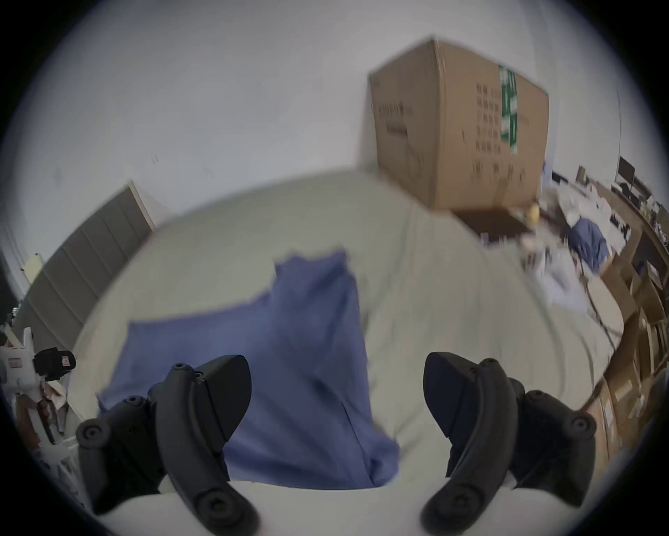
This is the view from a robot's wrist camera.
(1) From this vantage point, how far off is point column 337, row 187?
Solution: 75.0 centimetres
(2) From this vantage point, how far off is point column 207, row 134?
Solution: 74.3 centimetres
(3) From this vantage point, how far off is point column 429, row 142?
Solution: 43.6 centimetres
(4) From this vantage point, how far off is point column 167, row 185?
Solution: 85.3 centimetres
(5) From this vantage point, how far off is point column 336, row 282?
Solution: 36.8 centimetres
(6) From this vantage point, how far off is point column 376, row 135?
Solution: 86.5 centimetres
